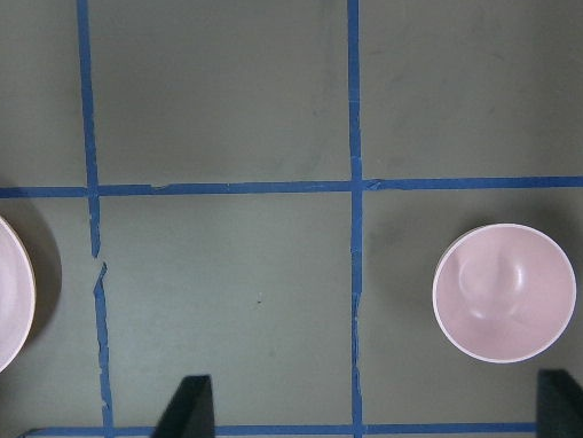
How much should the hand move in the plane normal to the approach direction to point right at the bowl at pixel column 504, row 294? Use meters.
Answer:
0.145 m to the right and 0.070 m down
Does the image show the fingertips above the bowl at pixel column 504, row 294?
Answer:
no
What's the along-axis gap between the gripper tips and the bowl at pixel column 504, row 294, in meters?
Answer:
roughly 0.329 m
